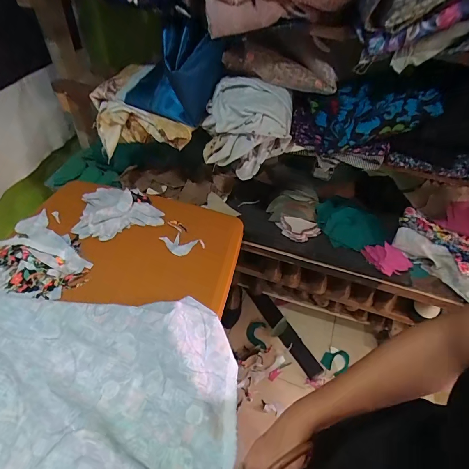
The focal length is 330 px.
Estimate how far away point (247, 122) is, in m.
0.679
